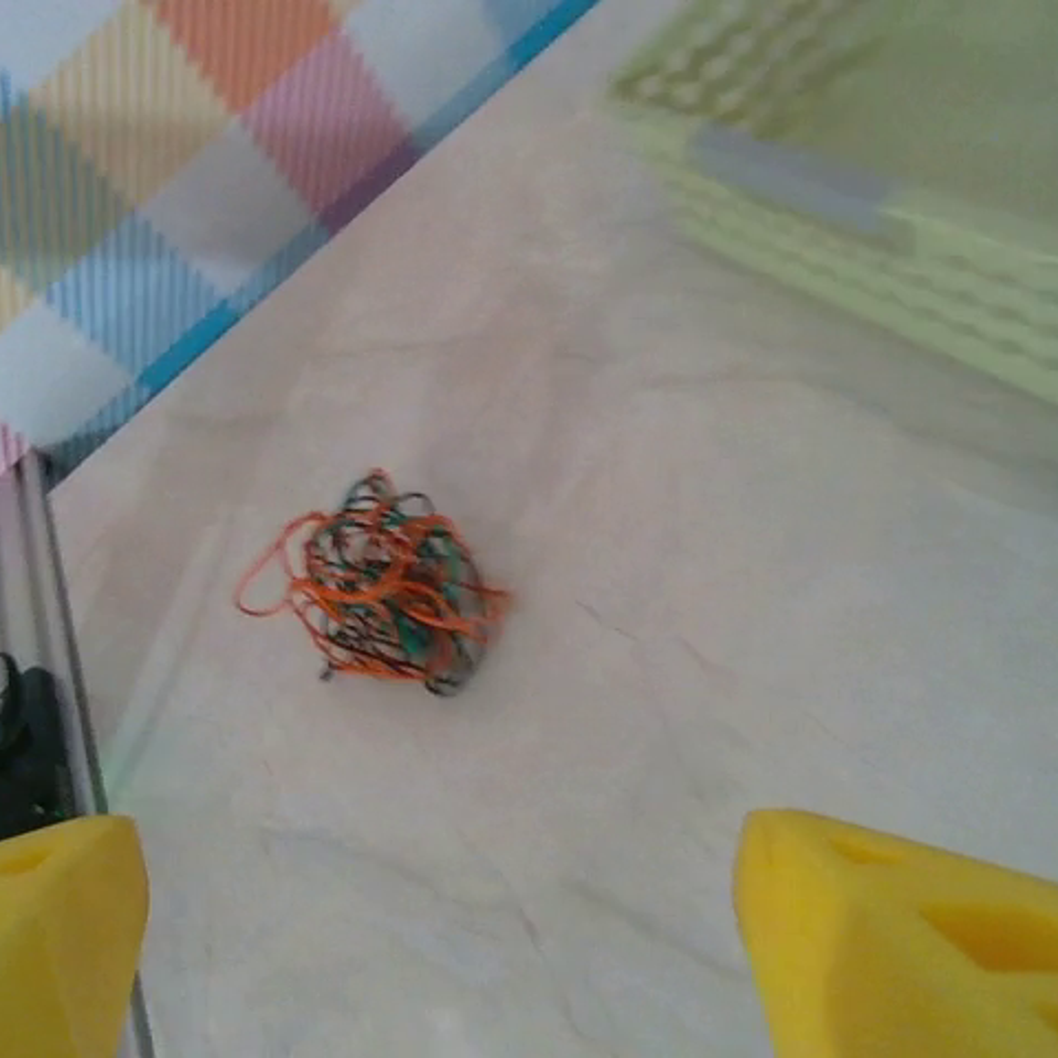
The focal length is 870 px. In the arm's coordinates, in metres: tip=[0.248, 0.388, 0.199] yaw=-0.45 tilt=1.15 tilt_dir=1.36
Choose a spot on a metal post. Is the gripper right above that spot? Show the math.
Metal post: pixel (60, 638)
Going straight down, the gripper lands at: (775, 1035)
Offset right in the image ≈ -0.339 m
Offset up in the image ≈ 0.215 m
Image right, in the arm's axes = (cos(yaw), sin(yaw)) = (cos(-0.45), sin(-0.45)) = (0.900, -0.435)
Image up, in the arm's axes = (-sin(yaw), cos(yaw)) = (0.435, 0.900)
Move = offset right · image right + offset up · image up = -0.339 · (0.900, -0.435) + 0.215 · (0.435, 0.900) = (-0.212, 0.341) m
Goal = tip + move = (0.248, 0.388) + (-0.212, 0.341) = (0.036, 0.729) m
Distance to move = √((-0.212)² + 0.341²) = 0.402 m
Lined up (within 0.02 m)? 0.402 ≥ 0.02, so no
